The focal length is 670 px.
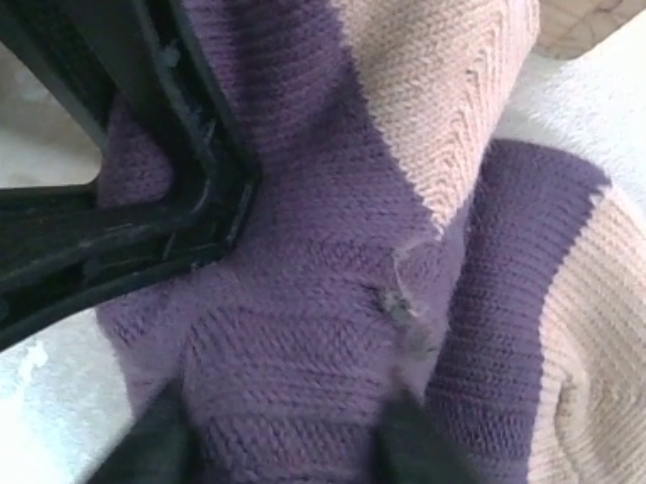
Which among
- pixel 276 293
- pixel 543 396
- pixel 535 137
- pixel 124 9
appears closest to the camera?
pixel 124 9

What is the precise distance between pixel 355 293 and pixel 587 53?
9.4 centimetres

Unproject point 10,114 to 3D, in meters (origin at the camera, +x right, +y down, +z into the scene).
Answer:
(-0.062, -0.025, 0.127)

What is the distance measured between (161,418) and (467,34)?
2.36 inches

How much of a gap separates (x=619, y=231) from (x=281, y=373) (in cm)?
7.5

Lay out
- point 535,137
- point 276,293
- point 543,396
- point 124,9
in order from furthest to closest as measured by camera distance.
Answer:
1. point 535,137
2. point 543,396
3. point 276,293
4. point 124,9

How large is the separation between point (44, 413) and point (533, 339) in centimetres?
8.8

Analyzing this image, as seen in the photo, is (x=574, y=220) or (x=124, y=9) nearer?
(x=124, y=9)

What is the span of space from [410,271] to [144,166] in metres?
0.036

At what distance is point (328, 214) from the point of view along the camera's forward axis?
85 millimetres

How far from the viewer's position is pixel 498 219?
0.119 m

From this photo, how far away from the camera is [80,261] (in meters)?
0.065

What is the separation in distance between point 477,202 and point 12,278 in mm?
84

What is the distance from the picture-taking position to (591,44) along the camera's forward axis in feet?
0.433

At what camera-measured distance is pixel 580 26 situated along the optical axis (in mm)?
127

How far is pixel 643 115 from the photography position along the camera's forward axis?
0.471 feet

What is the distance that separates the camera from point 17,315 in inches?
2.27

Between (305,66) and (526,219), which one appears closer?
(305,66)

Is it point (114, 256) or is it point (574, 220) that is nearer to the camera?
point (114, 256)

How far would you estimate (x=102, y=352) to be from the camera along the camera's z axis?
0.407 feet

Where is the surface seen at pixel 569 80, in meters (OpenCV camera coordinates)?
(0.052, -0.035, 0.143)

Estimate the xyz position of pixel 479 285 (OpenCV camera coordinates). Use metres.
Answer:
(0.027, 0.007, 0.117)

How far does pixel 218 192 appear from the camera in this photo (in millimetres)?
89
